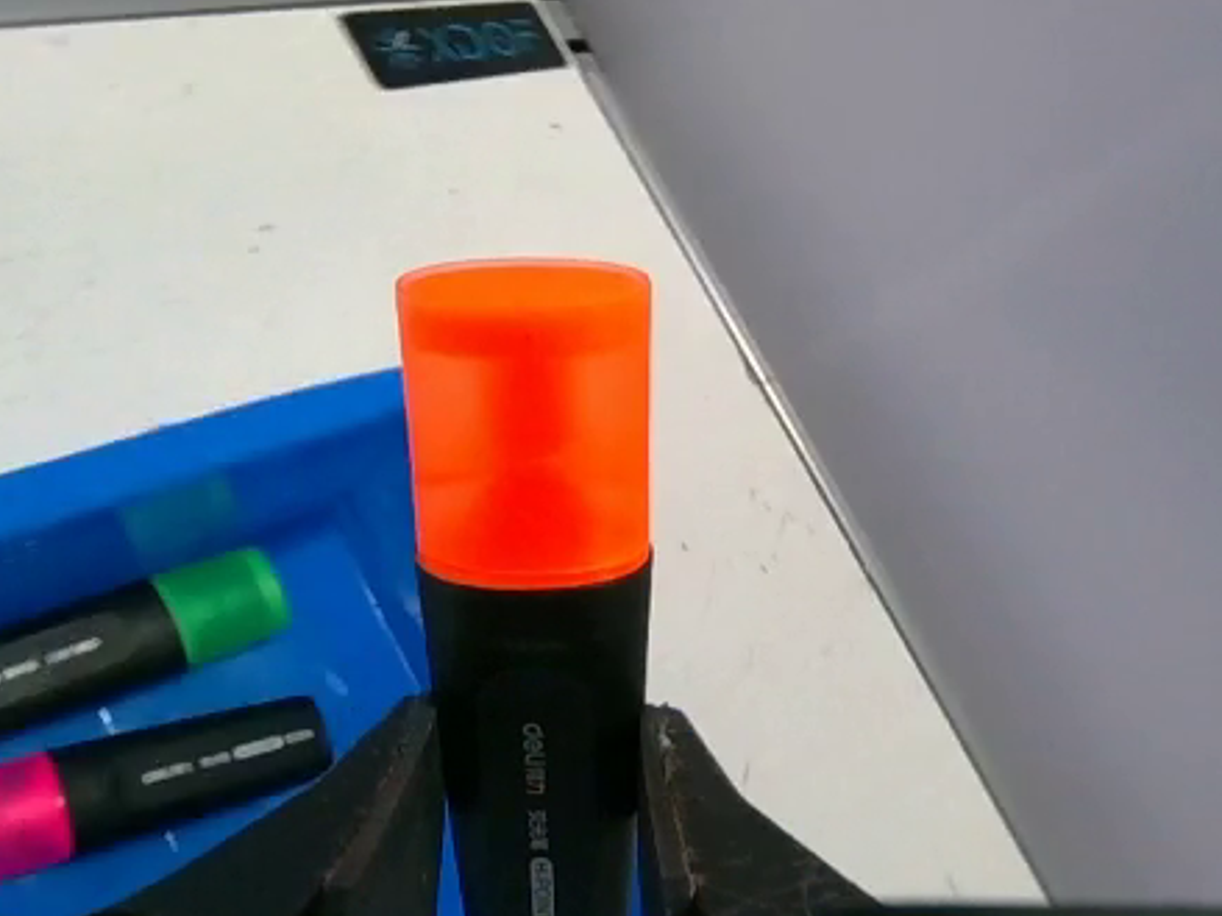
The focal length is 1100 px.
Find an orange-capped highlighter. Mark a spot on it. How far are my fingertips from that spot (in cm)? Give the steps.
Where the fingertips would meet: pixel (543, 729), depth: about 14.9 cm
Orange-capped highlighter: pixel (527, 352), depth: about 11.1 cm
Forward = object depth - fingertip depth = 11.1 - 14.9 = -3.8 cm
Right of the fingertips: about 0.0 cm
Down from the fingertips: about -4.2 cm
Total distance = sqrt(forward^2 + right^2 + down^2) = sqrt((-3.8)^2 + 0.0^2 + (-4.2)^2) = 5.7 cm
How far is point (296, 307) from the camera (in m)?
0.367
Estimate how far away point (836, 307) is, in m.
0.519
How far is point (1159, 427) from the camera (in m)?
0.447
